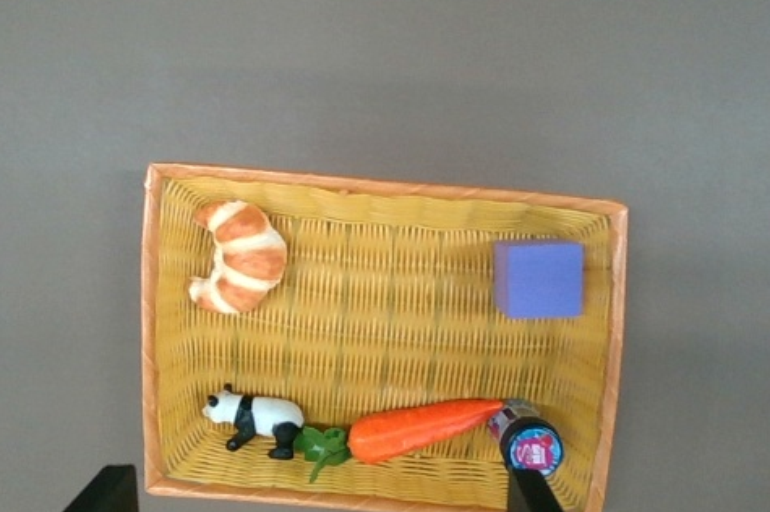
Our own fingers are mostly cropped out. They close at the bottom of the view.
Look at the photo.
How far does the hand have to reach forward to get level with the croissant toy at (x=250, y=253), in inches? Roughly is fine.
15
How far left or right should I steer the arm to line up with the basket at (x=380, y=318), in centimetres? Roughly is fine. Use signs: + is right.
+3
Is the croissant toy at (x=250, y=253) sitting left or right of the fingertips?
left
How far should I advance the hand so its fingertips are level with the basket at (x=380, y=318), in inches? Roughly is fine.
16
